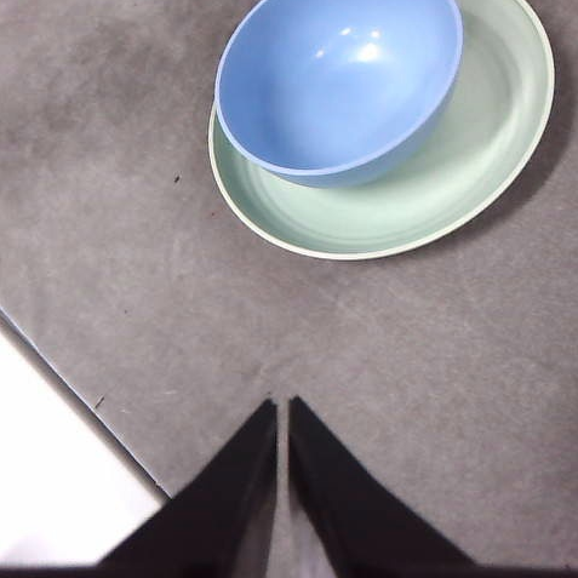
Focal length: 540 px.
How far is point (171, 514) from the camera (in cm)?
7.7
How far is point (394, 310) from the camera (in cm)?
30.0
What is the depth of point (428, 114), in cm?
26.7
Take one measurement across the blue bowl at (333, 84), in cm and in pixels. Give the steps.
True size ≈ 13.3 cm
Edges: (216, 91), (450, 91)
Apparent size = 450 - 216 = 234 px
